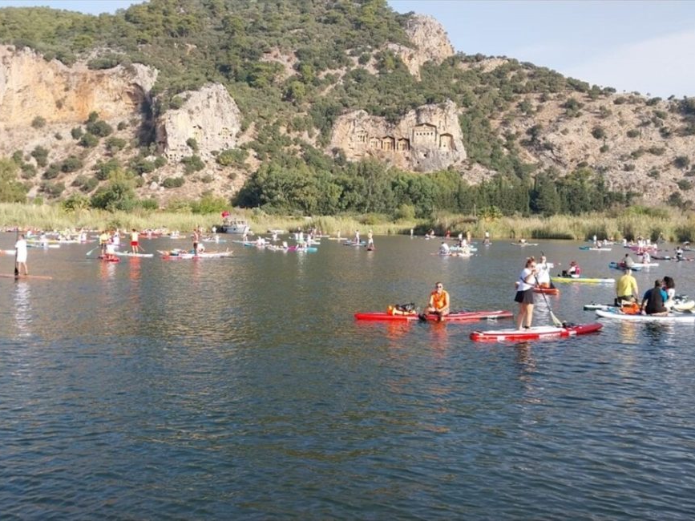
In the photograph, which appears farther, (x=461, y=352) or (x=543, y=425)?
(x=461, y=352)

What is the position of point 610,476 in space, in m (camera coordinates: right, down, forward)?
(4.71, 3.88, 14.11)

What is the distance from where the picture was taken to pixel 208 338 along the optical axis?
25.7m

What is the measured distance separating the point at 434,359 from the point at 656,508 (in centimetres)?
1070

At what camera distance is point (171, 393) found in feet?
61.3

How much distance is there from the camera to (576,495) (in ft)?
43.3

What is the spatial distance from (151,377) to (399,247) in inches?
2385

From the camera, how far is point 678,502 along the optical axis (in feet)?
42.6

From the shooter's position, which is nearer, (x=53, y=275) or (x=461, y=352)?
(x=461, y=352)

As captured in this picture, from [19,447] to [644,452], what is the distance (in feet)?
39.5

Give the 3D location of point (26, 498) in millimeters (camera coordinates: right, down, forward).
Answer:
(-5150, 3818, 12384)

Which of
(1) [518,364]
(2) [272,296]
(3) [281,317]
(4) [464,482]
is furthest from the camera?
(2) [272,296]

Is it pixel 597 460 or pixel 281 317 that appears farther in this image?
pixel 281 317

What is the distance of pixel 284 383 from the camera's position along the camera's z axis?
65.3 feet

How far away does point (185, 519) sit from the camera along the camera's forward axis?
11.9 m

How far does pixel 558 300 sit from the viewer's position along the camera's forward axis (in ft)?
125

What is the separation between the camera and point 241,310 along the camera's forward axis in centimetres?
3221

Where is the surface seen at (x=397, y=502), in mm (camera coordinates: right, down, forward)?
(808, 3941, 12729)

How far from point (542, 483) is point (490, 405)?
467cm

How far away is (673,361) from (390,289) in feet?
62.6

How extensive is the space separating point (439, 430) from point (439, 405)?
1840 mm

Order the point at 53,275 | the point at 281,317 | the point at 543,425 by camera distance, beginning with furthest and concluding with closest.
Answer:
1. the point at 53,275
2. the point at 281,317
3. the point at 543,425

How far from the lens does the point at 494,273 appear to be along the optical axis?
51208mm
